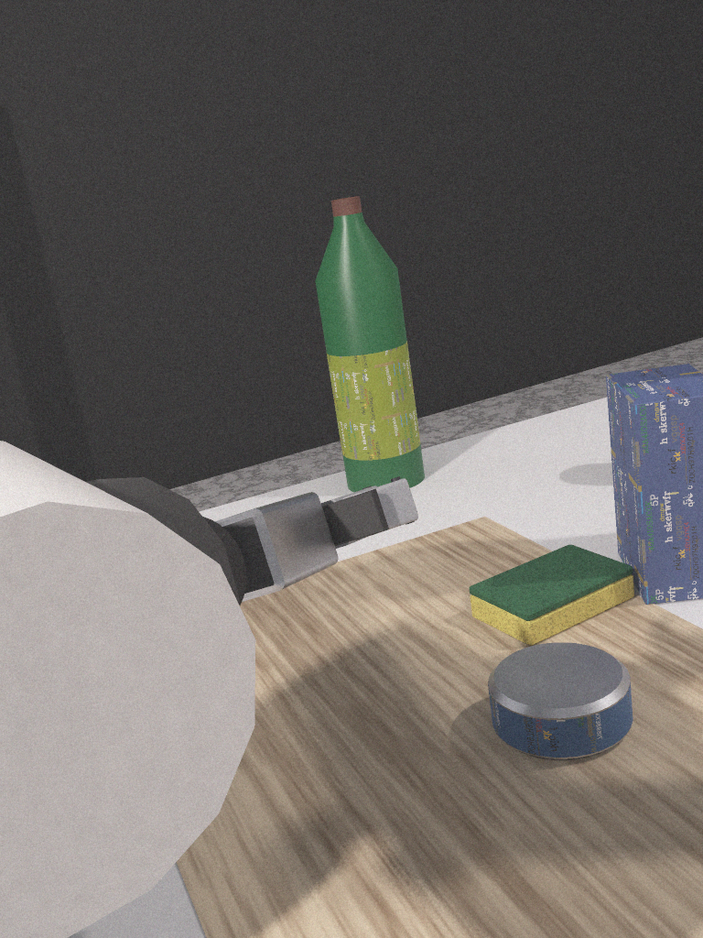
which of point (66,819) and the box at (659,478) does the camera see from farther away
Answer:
The box at (659,478)
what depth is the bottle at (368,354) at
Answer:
39.8 inches
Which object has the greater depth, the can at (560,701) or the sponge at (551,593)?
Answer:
The sponge
